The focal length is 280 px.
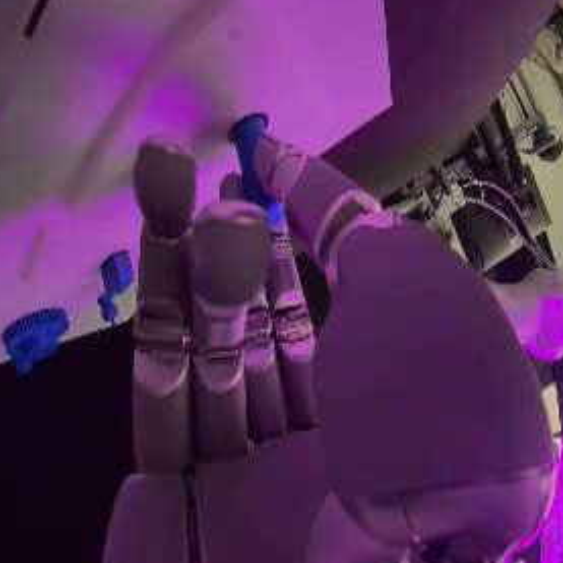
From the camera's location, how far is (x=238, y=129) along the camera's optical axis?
0.412 feet

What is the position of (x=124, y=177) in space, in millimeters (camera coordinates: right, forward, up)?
(-76, 118, 38)

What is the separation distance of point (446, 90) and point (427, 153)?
227 millimetres

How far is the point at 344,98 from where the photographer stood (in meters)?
0.16

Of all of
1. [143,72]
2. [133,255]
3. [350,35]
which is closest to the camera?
[143,72]

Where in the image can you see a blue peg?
[251, 155]

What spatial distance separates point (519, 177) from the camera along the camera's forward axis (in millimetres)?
427

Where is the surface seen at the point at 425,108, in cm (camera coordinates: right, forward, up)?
(14.7, 23.5, 14.7)

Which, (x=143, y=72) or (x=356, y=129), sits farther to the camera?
(x=356, y=129)

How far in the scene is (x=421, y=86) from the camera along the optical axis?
0.621 feet

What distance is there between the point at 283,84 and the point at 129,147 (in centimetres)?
7.7

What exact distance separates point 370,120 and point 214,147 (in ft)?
0.47

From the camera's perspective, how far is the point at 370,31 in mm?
113

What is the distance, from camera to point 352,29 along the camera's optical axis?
108 mm

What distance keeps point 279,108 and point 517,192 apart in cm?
58.0

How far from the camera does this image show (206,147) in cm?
13.3

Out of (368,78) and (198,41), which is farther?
(368,78)

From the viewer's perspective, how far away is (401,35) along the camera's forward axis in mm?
123
